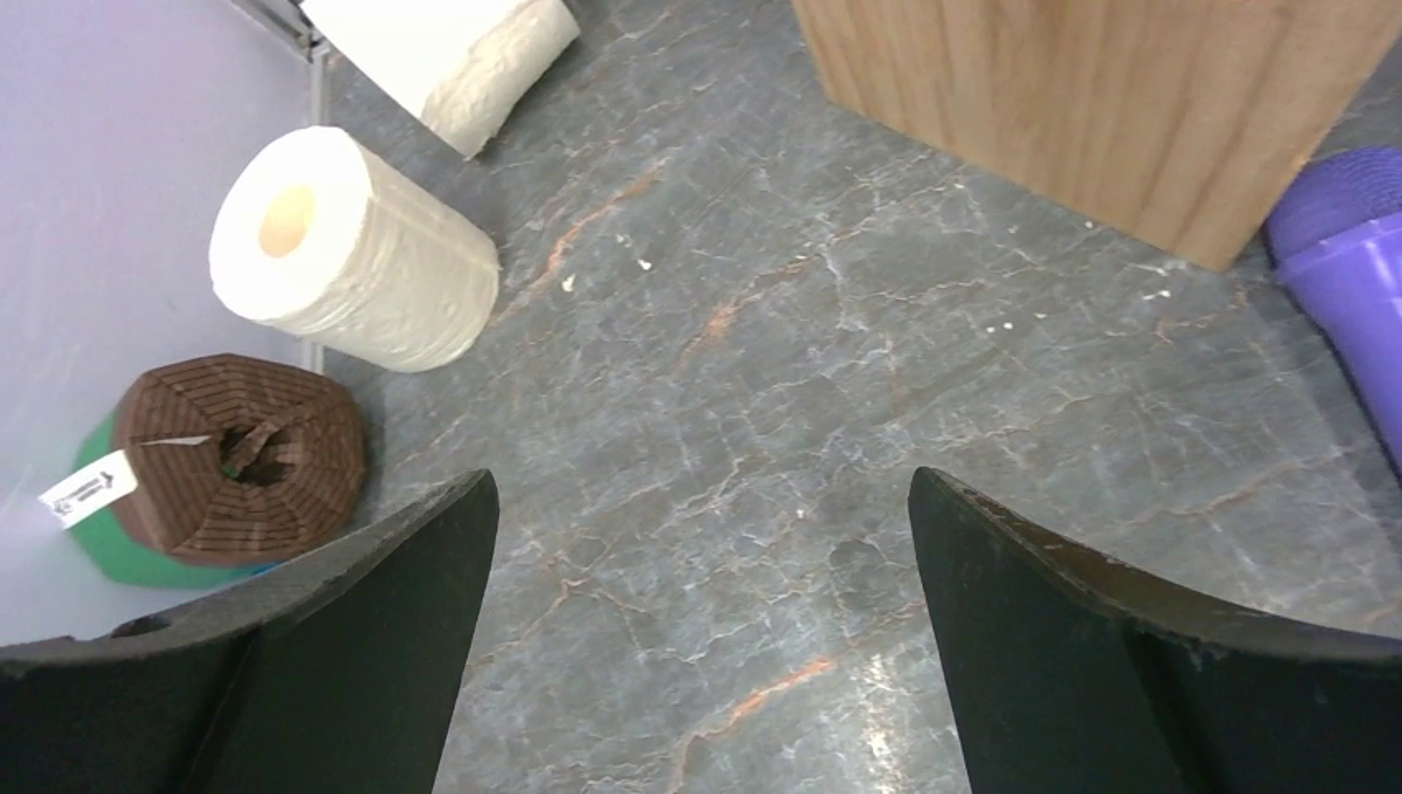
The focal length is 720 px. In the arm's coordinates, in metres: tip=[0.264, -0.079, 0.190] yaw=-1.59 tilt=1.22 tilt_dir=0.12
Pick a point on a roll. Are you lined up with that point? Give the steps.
Roll: pixel (352, 263)
Spot straight below the gripper: (854, 560)
Gap right in the picture ≈ -0.204 m
Gap up in the picture ≈ 0.134 m
Picture right, in the arm's axes = (cos(yaw), sin(yaw)) = (cos(-1.59), sin(-1.59)) = (-0.019, -1.000)
Picture up, in the arm's axes = (-sin(yaw), cos(yaw)) = (1.000, -0.019)
Move = gap right × picture right + gap up × picture up = -0.204 × (-0.019, -1.000) + 0.134 × (1.000, -0.019) = (0.138, 0.201) m
New position = tip + move = (0.264, -0.079) + (0.138, 0.201) = (0.402, 0.122) m
Length of the move = √(0.138² + 0.201²) = 0.244 m
Lined up (within 0.02 m)? 0.244 ≥ 0.02, so no
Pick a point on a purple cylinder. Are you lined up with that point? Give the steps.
Purple cylinder: pixel (1336, 219)
Spot straight below the gripper: (854, 560)
Gap right in the picture ≈ 0.177 m
Gap up in the picture ≈ 0.100 m
Picture right, in the arm's axes = (cos(yaw), sin(yaw)) = (cos(-1.59), sin(-1.59)) = (-0.019, -1.000)
Picture up, in the arm's axes = (-sin(yaw), cos(yaw)) = (1.000, -0.019)
Move = gap right × picture right + gap up × picture up = 0.177 × (-0.019, -1.000) + 0.100 × (1.000, -0.019) = (0.097, -0.179) m
New position = tip + move = (0.264, -0.079) + (0.097, -0.179) = (0.361, -0.258) m
Length of the move = √(0.097² + (-0.179)²) = 0.204 m
Lined up (within 0.02 m)? 0.204 ≥ 0.02, so no
